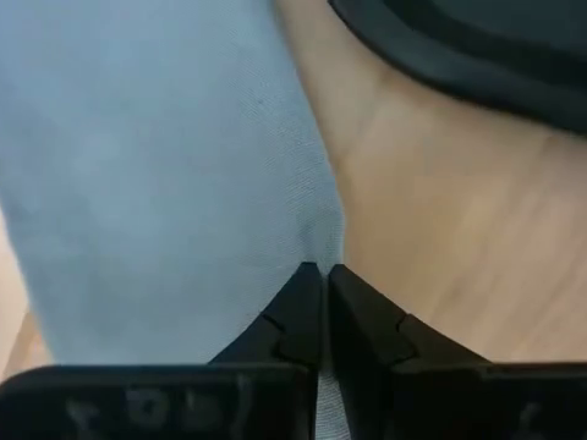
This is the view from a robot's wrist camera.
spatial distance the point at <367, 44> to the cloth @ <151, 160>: 0.08 m.
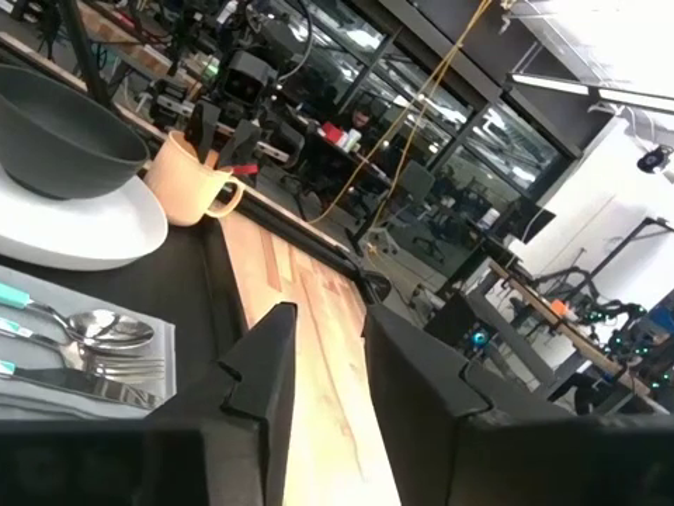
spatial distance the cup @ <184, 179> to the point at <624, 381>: 3.52 m.
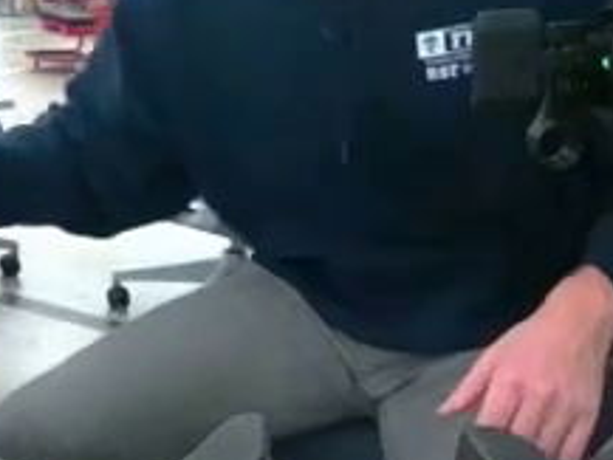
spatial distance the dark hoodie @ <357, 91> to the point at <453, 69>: 0.08 m.
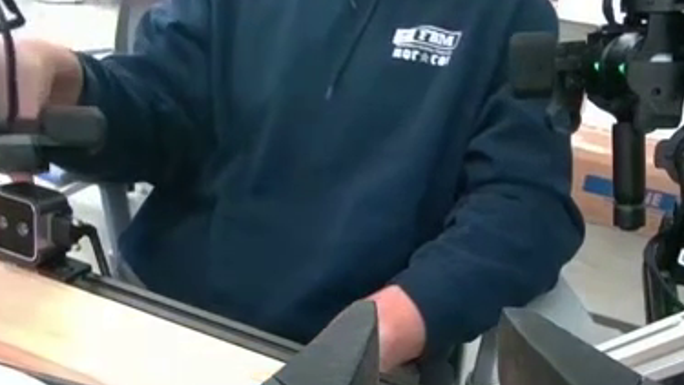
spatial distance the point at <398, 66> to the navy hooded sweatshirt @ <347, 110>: 0.06 m.
